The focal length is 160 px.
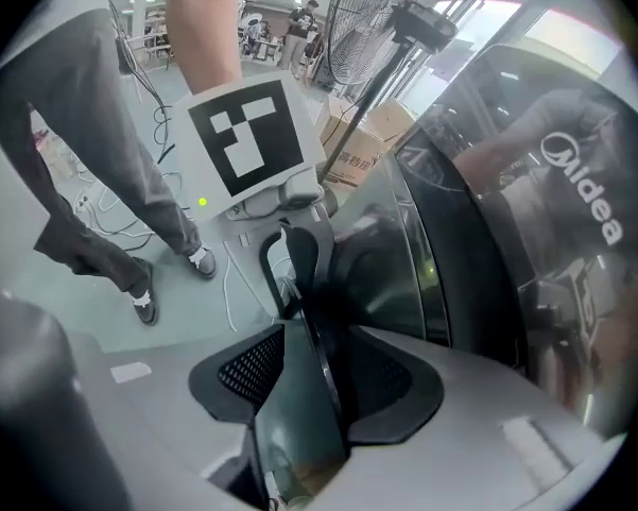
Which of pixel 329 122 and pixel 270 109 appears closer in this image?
pixel 270 109

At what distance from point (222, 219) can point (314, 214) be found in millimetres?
86

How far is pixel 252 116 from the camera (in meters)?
0.072

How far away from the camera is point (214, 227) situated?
116mm

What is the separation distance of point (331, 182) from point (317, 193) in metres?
1.090

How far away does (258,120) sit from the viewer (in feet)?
0.248

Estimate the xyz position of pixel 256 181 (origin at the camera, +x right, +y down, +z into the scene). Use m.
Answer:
(-0.040, -0.048, 0.093)

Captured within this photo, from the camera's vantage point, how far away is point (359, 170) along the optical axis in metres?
1.006

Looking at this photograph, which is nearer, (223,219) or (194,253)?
(223,219)

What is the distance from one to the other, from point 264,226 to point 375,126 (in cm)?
115.9

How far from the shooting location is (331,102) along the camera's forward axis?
79.8 cm

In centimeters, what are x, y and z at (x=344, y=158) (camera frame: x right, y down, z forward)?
(16.6, -61.3, 92.0)

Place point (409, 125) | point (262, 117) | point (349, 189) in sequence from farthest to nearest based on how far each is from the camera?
point (349, 189) → point (409, 125) → point (262, 117)

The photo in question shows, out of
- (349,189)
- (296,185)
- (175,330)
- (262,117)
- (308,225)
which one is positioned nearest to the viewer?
(262,117)

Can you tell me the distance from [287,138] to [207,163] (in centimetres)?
5.2

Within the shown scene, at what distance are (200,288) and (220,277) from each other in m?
0.105

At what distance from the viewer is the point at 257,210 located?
0.388ft

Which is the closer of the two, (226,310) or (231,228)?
(231,228)

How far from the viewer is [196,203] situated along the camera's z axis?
79mm

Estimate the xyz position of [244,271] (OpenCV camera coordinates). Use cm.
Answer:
(-6.9, 1.5, 14.1)

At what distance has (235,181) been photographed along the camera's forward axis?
86 mm

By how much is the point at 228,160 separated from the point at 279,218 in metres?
0.068

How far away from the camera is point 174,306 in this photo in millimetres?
548
